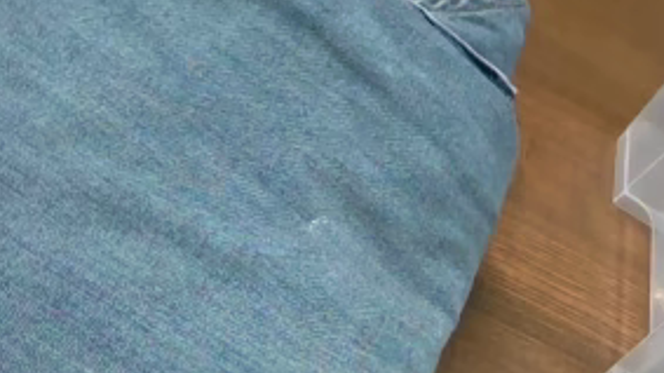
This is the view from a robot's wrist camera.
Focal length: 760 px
1. How far does the spot at pixel (31, 130) lie from the point of view of this shot?
22.8 cm
2. How far is the spot at pixel (557, 120) from where the picture was taken?
40.0 cm
3. How much further away from here is the spot at pixel (585, 188) than the spot at pixel (156, 261)?
14.9 cm
